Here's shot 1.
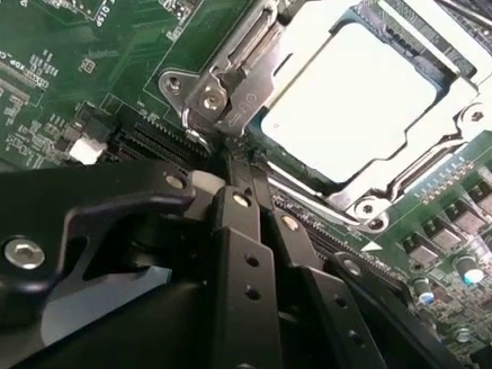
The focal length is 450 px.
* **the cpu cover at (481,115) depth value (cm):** 14.7
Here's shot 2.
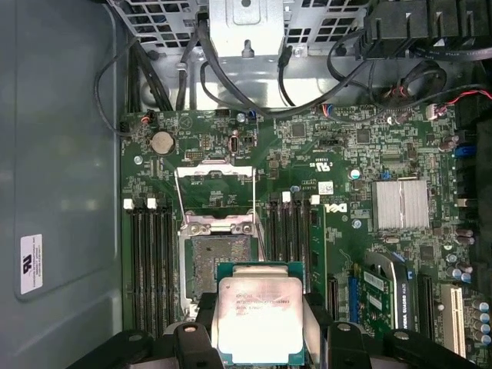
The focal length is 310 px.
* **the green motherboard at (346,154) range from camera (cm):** 27.4
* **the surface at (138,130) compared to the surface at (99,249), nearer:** surface at (99,249)
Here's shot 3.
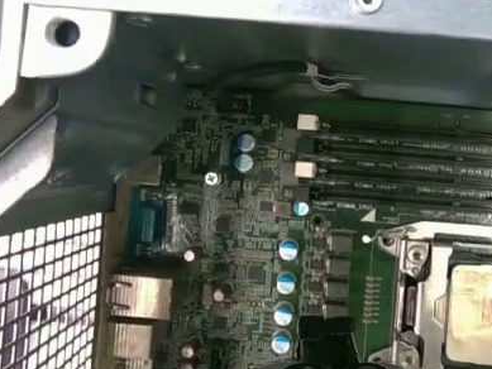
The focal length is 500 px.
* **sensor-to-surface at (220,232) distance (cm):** 23.4
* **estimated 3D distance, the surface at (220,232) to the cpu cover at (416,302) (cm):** 9.3
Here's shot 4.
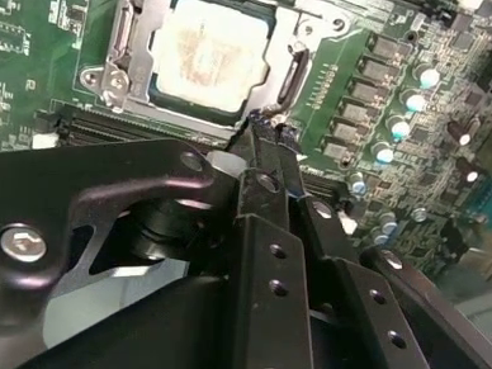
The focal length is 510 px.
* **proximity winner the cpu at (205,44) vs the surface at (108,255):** surface at (108,255)
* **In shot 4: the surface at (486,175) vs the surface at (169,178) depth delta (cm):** 15.0
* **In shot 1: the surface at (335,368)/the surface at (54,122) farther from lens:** surface at (54,122)
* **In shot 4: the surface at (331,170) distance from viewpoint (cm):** 24.9
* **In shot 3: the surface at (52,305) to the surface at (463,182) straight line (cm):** 17.2
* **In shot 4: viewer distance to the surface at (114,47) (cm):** 20.6
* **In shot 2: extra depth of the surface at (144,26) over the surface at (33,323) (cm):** 8.6
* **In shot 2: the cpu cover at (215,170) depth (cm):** 26.7
